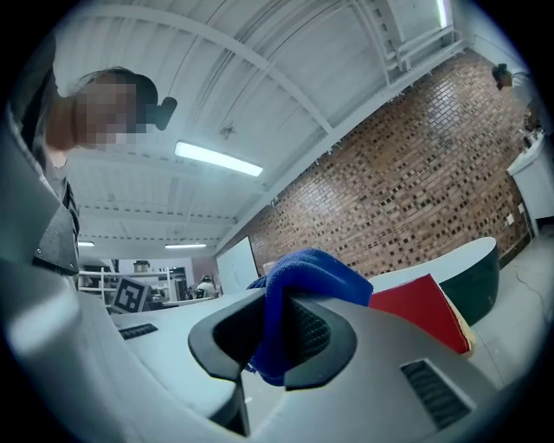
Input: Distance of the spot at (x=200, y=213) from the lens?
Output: 3561 mm
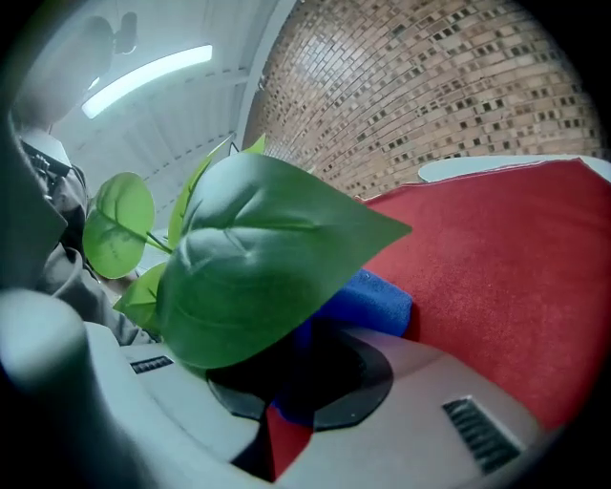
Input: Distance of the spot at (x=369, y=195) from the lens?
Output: 1506 mm
